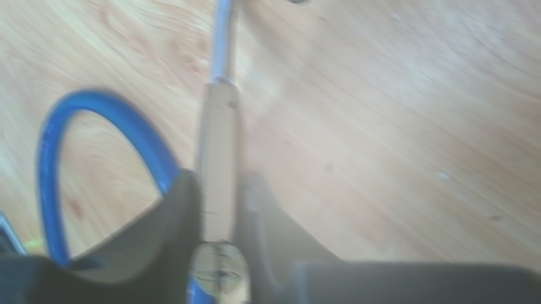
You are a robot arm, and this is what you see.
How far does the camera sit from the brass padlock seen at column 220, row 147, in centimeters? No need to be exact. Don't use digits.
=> Thirteen centimetres
